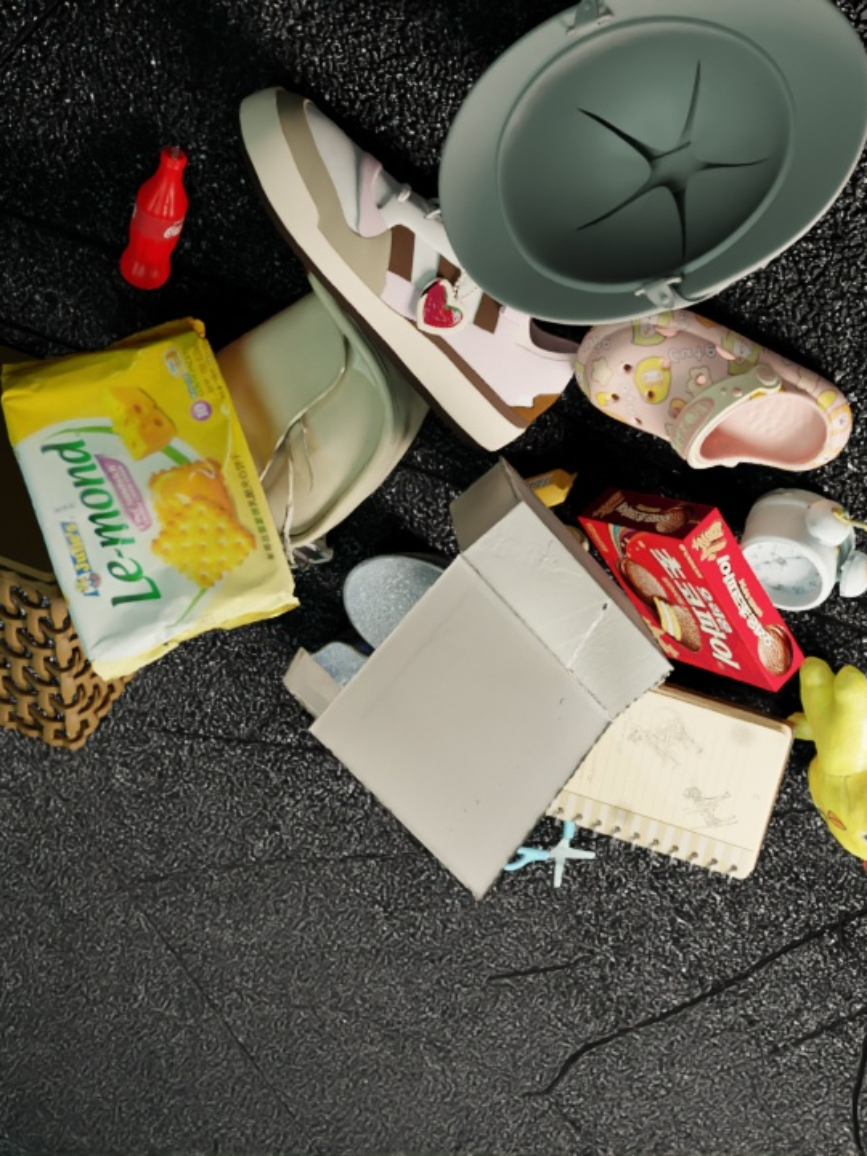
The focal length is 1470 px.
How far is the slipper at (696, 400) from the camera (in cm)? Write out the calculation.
Edges: (584, 336), (833, 459)
True span across the view: about 18.9 cm
Span in pixels = sqrt((833 - 584)^2 + (459 - 336)^2) = 278 px
Distance = focal length * true span / span in pixels = 1470 * 18.9 / 278 = 99.9 cm
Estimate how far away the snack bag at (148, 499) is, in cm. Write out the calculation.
Edges: (25, 361), (130, 675)
True span across the view: about 24.6 cm
Span in pixels = sqrt((130 - 25)^2 + (675 - 361)^2) = 331 px
Distance = focal length * true span / span in pixels = 1470 * 24.6 / 331 = 109.3 cm
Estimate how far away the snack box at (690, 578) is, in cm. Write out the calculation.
Edges: (631, 491), (768, 691)
True span across the view: about 18.4 cm
Span in pixels = sqrt((768 - 631)^2 + (691 - 491)^2) = 242 px
Distance = focal length * true span / span in pixels = 1470 * 18.4 / 242 = 111.8 cm
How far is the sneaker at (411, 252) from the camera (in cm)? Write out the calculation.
Edges: (240, 104), (548, 410)
True span across the view: about 29.5 cm
Span in pixels = sqrt((548 - 240)^2 + (410 - 104)^2) = 434 px
Distance = focal length * true span / span in pixels = 1470 * 29.5 / 434 = 99.9 cm
